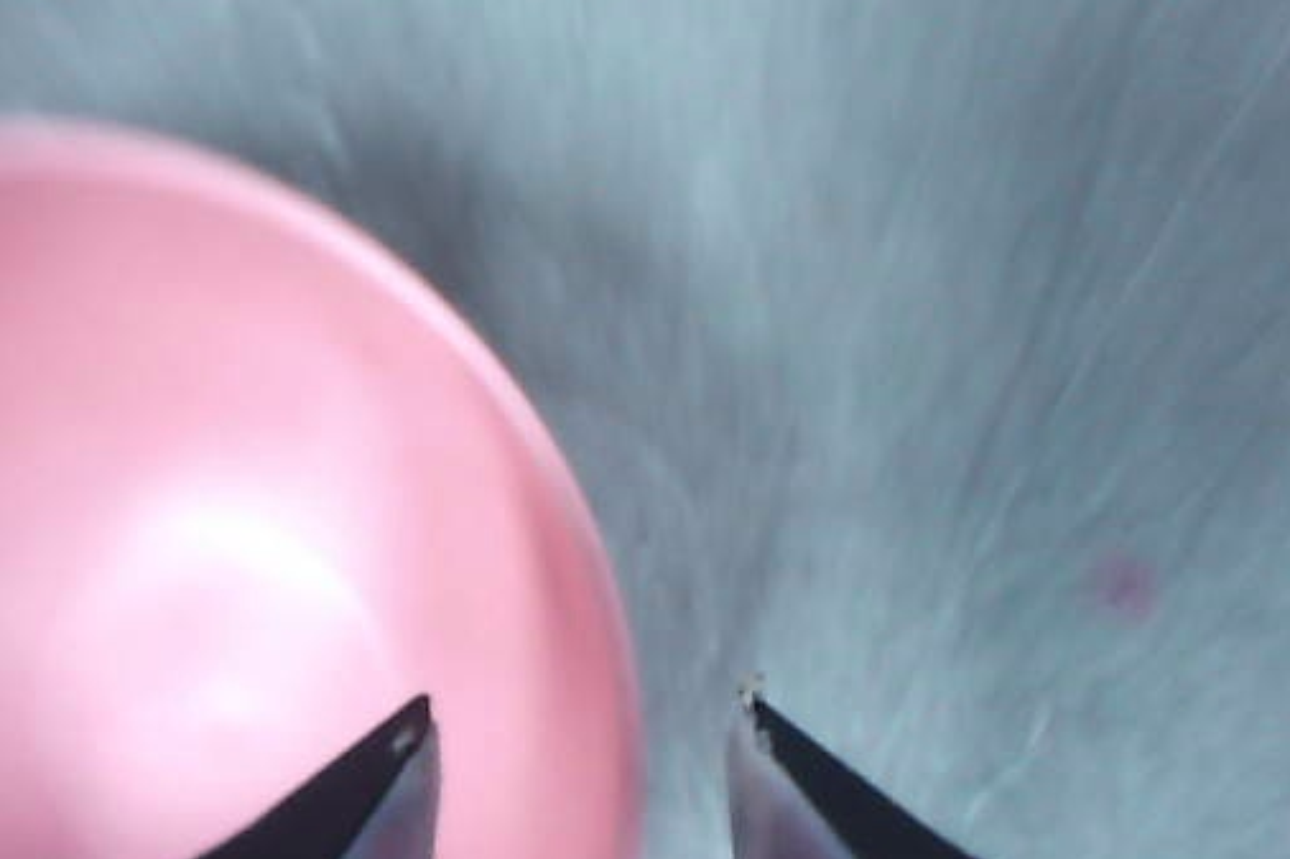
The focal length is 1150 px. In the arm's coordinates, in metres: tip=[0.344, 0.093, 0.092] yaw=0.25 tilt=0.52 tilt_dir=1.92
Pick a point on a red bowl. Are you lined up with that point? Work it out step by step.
Red bowl: pixel (144, 483)
Spot straight below the gripper: (605, 758)
Offset right in the picture ≈ -0.080 m
Offset up in the picture ≈ 0.043 m
Picture right, in the arm's axes = (cos(yaw), sin(yaw)) = (cos(0.25), sin(0.25)) = (0.969, 0.247)
Picture up, in the arm's axes = (-sin(yaw), cos(yaw)) = (-0.247, 0.969)
Move = offset right × picture right + offset up × picture up = -0.080 × (0.969, 0.247) + 0.043 × (-0.247, 0.969) = (-0.088, 0.022) m
New position = tip + move = (0.344, 0.093) + (-0.088, 0.022) = (0.256, 0.115) m
Length of the move = √((-0.088)² + 0.022²) = 0.091 m
Lined up (within 0.02 m)? 0.091 ≥ 0.02, so no
